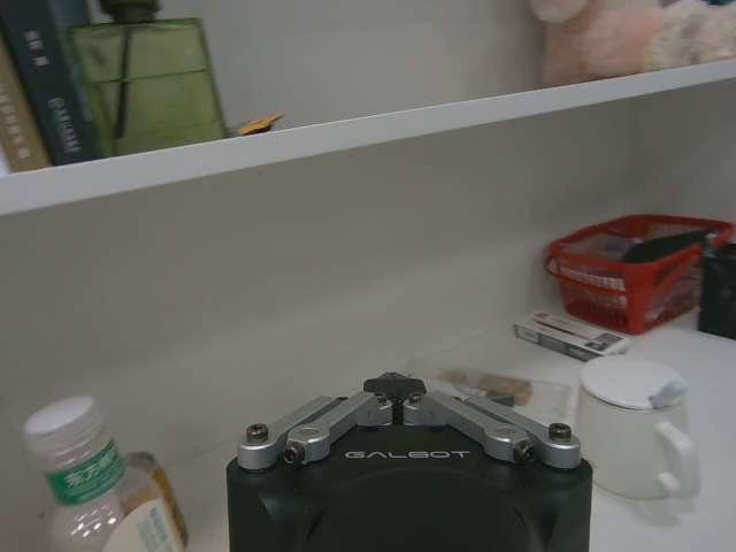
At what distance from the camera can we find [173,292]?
19.35 inches

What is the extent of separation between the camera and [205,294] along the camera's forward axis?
0.51 m

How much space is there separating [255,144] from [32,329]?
341 mm

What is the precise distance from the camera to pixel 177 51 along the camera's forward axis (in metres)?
0.33

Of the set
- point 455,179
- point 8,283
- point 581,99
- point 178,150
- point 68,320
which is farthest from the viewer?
point 455,179

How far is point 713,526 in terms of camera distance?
0.36 m

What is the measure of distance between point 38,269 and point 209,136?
23.0 centimetres

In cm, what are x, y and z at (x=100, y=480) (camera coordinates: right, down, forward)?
(-17.2, 12.6, 28.7)

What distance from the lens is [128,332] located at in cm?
48.0

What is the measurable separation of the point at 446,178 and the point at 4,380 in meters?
0.55

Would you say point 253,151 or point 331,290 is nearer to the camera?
point 253,151

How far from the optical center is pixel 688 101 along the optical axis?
2.284 feet

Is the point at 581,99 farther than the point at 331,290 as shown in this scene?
No

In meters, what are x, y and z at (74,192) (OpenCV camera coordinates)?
(-0.151, -0.046, 0.229)

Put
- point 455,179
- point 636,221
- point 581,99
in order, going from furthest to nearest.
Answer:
point 636,221, point 455,179, point 581,99

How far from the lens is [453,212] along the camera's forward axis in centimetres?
64.0

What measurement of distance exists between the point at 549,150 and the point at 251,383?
556 mm

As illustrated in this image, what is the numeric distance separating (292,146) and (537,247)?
0.56 metres

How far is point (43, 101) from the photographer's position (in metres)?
0.26

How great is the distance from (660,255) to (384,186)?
46.0 centimetres

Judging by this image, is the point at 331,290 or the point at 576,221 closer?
the point at 331,290

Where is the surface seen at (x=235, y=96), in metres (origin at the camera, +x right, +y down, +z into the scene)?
(-0.142, -0.197, 0.474)

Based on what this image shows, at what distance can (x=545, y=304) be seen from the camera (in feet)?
2.50
